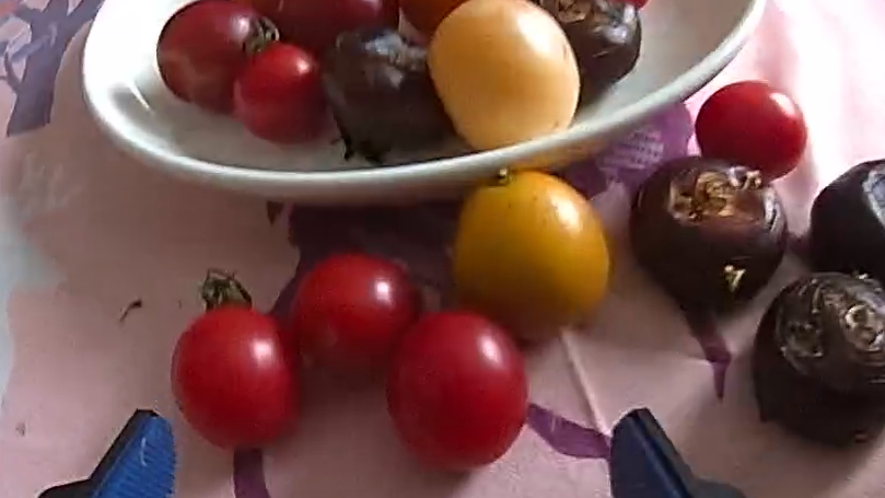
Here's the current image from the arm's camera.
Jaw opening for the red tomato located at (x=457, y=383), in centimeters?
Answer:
about 2.8 cm
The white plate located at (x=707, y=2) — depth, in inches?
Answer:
about 8.1 in
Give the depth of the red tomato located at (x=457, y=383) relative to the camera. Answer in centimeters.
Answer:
about 12.8 cm
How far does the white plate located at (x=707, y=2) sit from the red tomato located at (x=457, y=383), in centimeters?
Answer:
about 16.7 cm
